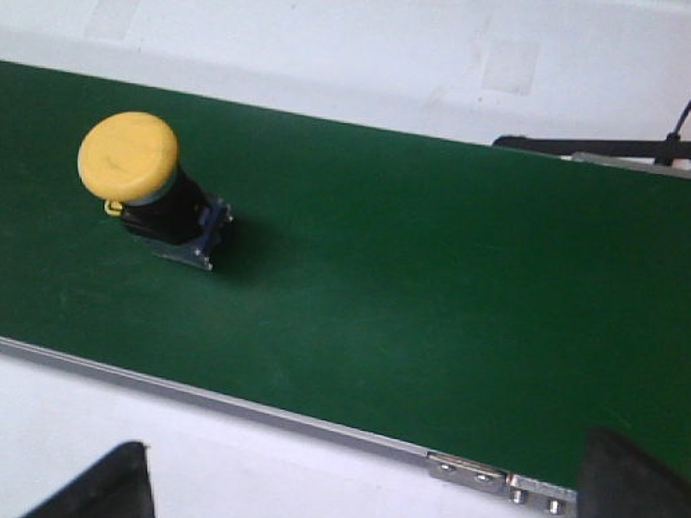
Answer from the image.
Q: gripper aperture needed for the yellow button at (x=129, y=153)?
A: 35 mm wide.
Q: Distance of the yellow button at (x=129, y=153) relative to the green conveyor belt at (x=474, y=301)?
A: Estimated: 155 mm.
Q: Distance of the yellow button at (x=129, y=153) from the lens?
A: 241 mm from the camera.
